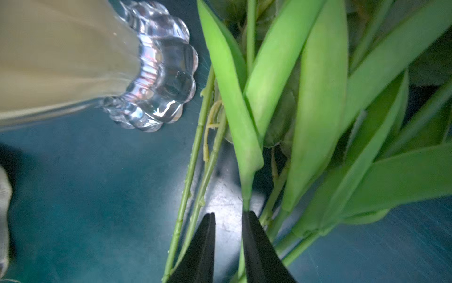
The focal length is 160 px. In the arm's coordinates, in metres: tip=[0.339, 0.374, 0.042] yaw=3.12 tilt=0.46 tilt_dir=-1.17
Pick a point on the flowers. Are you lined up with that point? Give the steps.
Flowers: pixel (318, 110)
Spot straight below the gripper: (234, 202)
Gap right in the image ≈ 0.043 m
Gap up in the image ≈ 0.062 m
Image right, in the arm's axes = (cos(yaw), sin(yaw)) = (cos(3.12), sin(3.12)) = (-1.000, 0.022)
Image up, in the arm's axes = (-sin(yaw), cos(yaw)) = (-0.022, -1.000)
Move = gap right × image right + gap up × image up = 0.043 × (-1.000, 0.022) + 0.062 × (-0.022, -1.000) = (-0.044, -0.061) m
Goal = tip + move = (0.339, 0.374) + (-0.044, -0.061) = (0.295, 0.313) m
Length of the move = √((-0.044)² + (-0.061)²) = 0.075 m
Lined up (within 0.02 m)? 0.075 ≥ 0.02, so no
